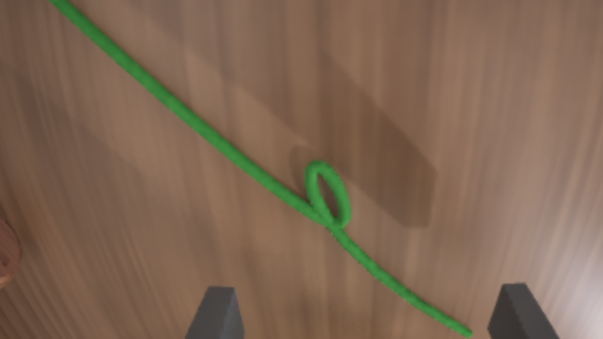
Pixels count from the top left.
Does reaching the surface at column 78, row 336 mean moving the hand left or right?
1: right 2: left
2
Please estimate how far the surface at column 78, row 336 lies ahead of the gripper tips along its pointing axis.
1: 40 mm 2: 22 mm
2
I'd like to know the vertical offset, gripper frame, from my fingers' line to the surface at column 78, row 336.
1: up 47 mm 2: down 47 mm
2
